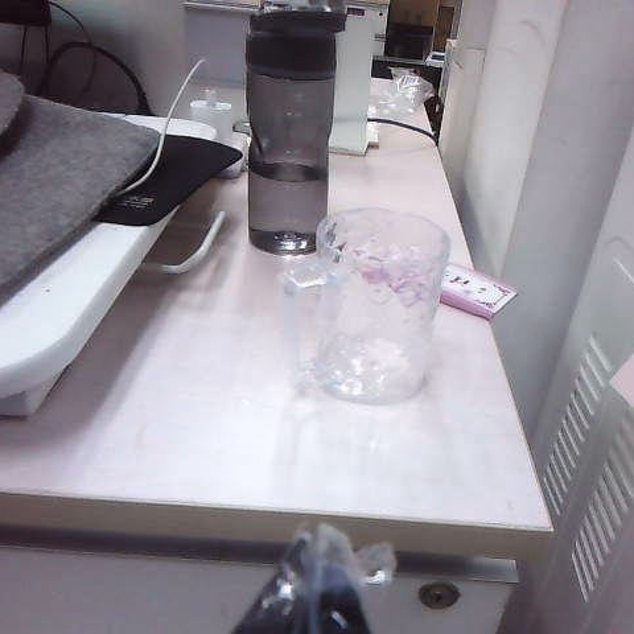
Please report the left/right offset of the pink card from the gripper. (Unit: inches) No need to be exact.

right 4 inches

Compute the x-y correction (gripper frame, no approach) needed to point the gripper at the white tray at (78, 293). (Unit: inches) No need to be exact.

left 6 inches, down 3 inches

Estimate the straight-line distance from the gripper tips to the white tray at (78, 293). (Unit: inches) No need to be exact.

12 inches

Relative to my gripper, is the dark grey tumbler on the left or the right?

left

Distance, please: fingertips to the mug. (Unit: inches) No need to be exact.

10 inches

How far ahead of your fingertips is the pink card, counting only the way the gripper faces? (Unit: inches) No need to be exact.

15 inches

